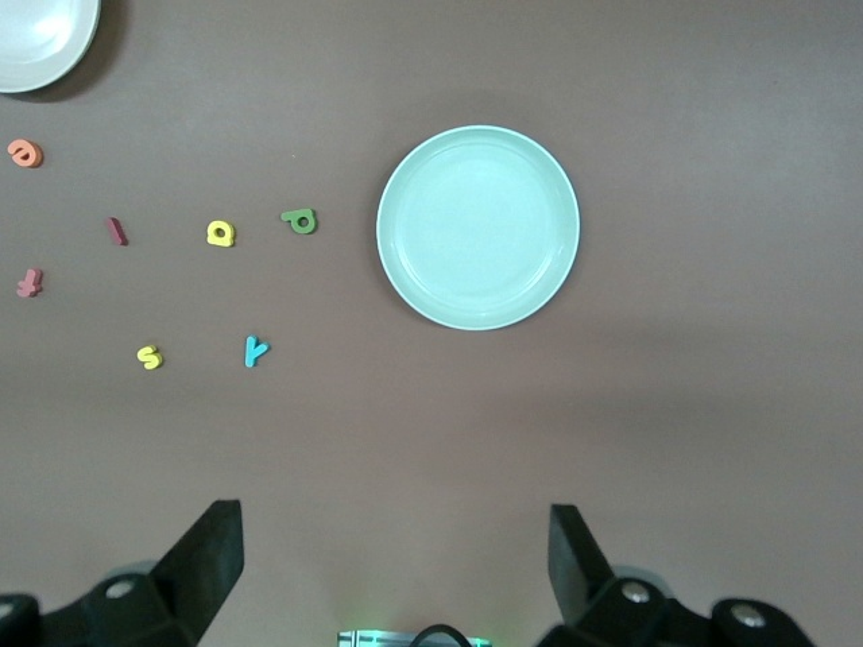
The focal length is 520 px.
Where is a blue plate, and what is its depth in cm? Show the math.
Location: (478, 214)
Opposite edges: (478, 126), (478, 329)
Size in the image = 329 - 126 = 203 px
Physical size ~ 19.9 cm
Distance = focal length * physical size / size in the image = 520 * 19.9 / 203 = 51.0 cm
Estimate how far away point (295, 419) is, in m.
0.591
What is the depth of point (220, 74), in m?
0.502
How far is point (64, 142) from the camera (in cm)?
51.9
